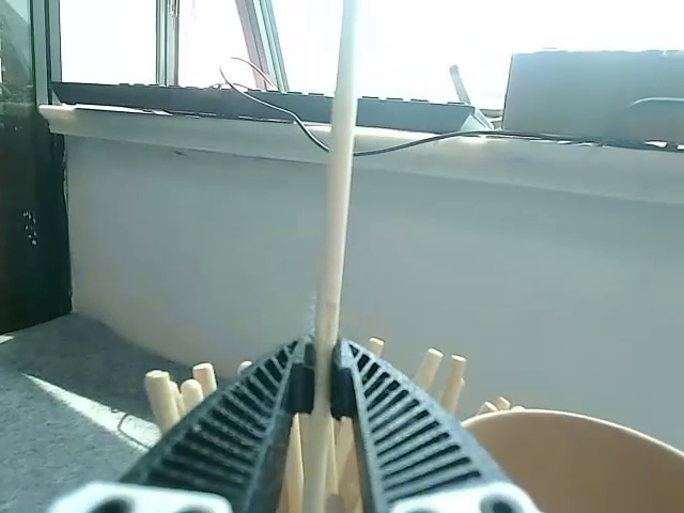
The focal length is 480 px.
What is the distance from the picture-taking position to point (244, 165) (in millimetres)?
474

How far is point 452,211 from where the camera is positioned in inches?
14.89

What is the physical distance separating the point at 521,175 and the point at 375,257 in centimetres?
14.6

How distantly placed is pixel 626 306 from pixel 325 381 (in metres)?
0.284

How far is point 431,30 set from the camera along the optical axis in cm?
73.7

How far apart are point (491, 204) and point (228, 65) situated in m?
0.615

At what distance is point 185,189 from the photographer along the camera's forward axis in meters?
0.521

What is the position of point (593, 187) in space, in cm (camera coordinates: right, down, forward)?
(15.1, -4.4, 30.5)

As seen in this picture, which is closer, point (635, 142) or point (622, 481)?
point (622, 481)

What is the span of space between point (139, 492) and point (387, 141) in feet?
1.027

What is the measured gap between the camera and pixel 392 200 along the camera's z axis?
0.401 meters

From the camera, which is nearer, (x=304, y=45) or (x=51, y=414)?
(x=51, y=414)

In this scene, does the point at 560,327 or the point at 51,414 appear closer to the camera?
the point at 560,327

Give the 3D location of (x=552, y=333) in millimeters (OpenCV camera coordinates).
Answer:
(147, 57, 359)

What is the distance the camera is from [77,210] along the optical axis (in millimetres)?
623

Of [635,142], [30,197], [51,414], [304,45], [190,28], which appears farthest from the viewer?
[304,45]

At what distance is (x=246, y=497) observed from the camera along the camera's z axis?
0.251ft

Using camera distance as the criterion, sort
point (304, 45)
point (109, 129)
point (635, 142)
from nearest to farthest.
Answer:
point (635, 142) → point (109, 129) → point (304, 45)

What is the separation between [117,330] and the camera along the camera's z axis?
0.632m

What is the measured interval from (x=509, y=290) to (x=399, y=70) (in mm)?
535

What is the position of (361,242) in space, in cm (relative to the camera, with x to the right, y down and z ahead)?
(0.6, -1.3, 42.5)

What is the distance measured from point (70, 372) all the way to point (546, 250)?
49.1 cm

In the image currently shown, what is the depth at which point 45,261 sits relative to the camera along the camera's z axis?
62.3 cm
